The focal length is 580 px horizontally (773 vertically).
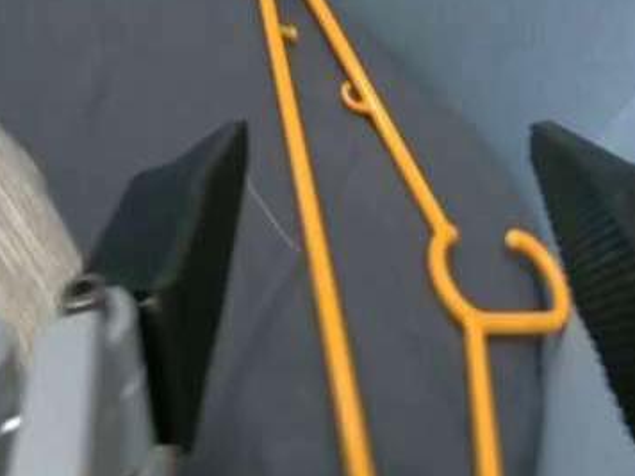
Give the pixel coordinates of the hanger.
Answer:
(314, 221)

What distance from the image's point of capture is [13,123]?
281 millimetres

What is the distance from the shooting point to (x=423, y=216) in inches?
15.04

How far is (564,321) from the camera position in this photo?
376 mm

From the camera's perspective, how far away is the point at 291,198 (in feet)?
1.114

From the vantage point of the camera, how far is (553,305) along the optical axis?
388 millimetres
